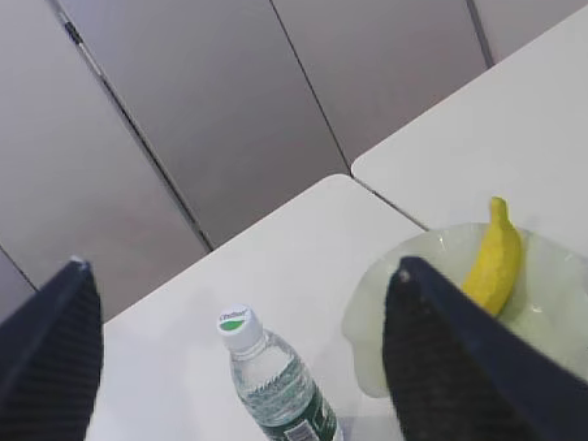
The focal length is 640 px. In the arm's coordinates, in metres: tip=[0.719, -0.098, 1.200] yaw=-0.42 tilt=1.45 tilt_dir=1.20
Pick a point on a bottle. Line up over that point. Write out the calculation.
Bottle: at (282, 392)
Where the gripper would land: below the picture
Offset right in the picture ≈ -0.095 m
Offset up in the picture ≈ 0.245 m
Picture right, in the arm's axes = (cos(yaw), sin(yaw)) = (cos(-0.42), sin(-0.42)) = (0.913, -0.408)
Picture up, in the arm's axes = (-sin(yaw), cos(yaw)) = (0.408, 0.913)
Move = offset right · picture right + offset up · picture up = -0.095 · (0.913, -0.408) + 0.245 · (0.408, 0.913) = (0.013, 0.262) m
New position = tip + move = (0.719, -0.098) + (0.013, 0.262) = (0.732, 0.164) m
Distance to move = √(0.013² + 0.262²) = 0.262 m
Already lined up (within 0.02 m)? 0.262 ≥ 0.02, so no
